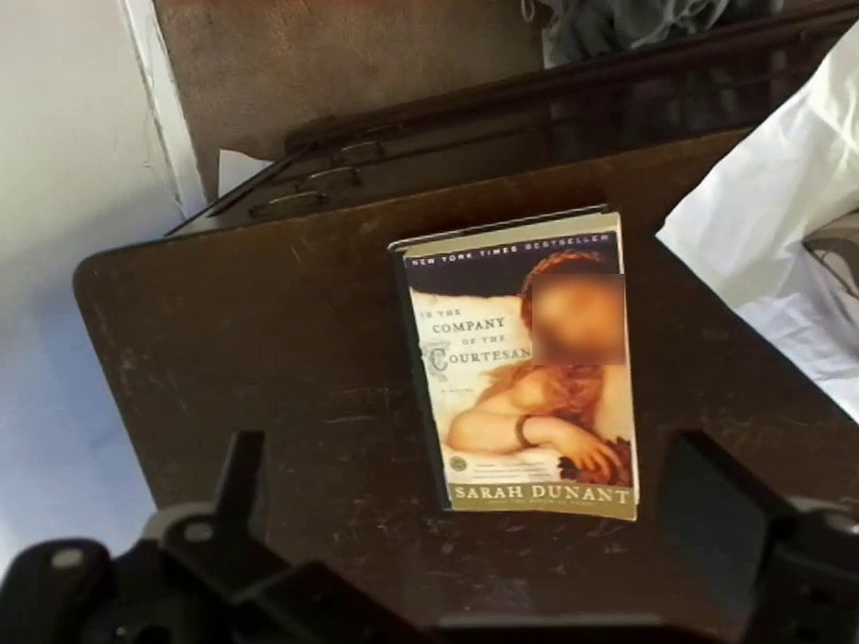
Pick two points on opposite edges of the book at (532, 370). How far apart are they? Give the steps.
Real span ≈ 15.0 cm
Opposite edges: (414, 381), (628, 362)
Span in pixels = √((628 - 414)² + (381 - 362)²) = 215 px
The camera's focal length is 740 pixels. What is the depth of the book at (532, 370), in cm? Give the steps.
Depth = focal length × real span / span in pixels = 740 × 15.0 / 215 = 51.6 cm
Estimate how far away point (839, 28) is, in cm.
87.8
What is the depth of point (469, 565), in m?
0.634
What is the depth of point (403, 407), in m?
0.583
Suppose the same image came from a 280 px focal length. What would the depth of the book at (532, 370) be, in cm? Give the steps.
Depth = focal length × real span / span in pixels = 280 × 15.0 / 215 = 19.5 cm
